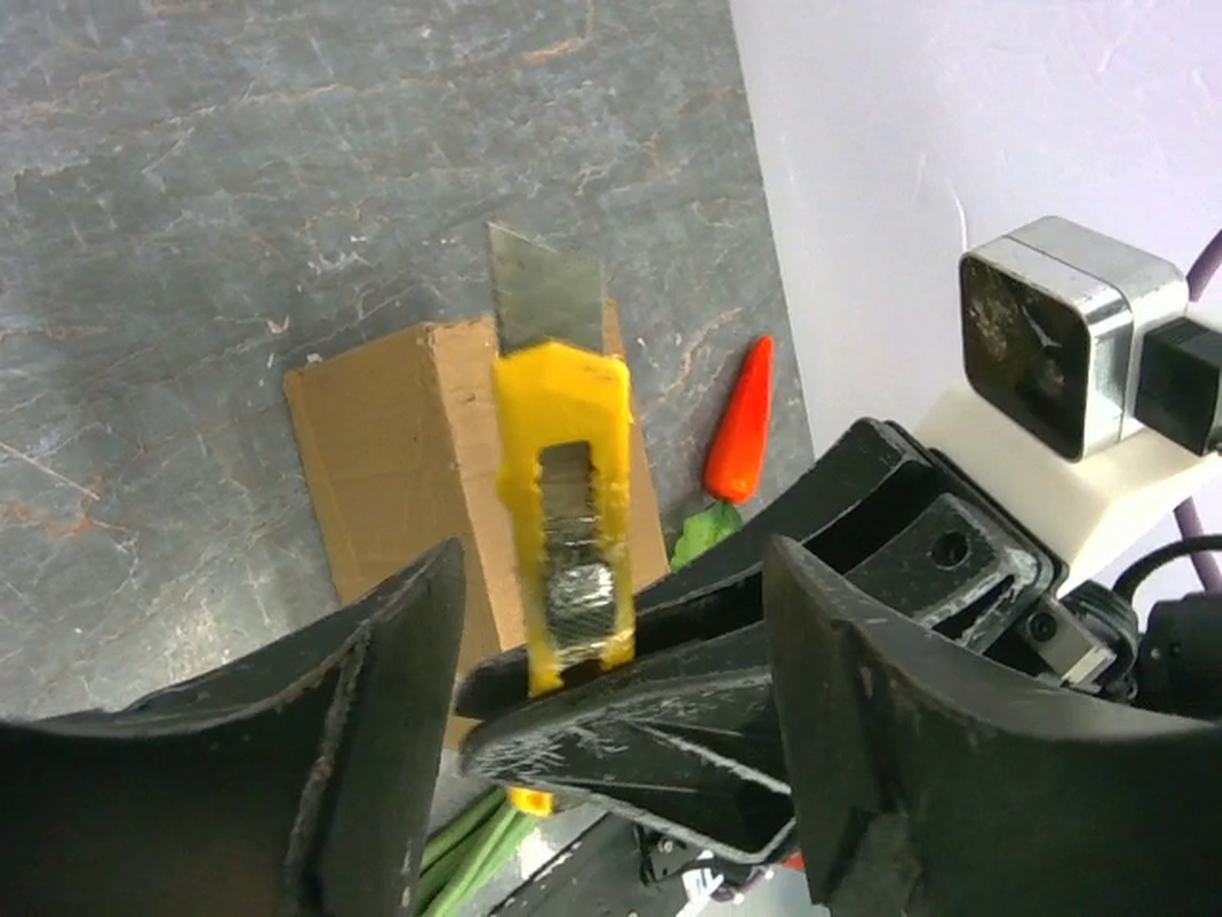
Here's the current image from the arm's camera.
What distance separates the cardboard from the camera? Answer in m. A rough figure will do.
=> 0.33
Please work out how wide the yellow utility knife is. Answer in m. A rough figure will do.
=> 0.02
So how far away from us is the yellow utility knife in this picture? Answer in m. A rough figure will do.
=> 0.12
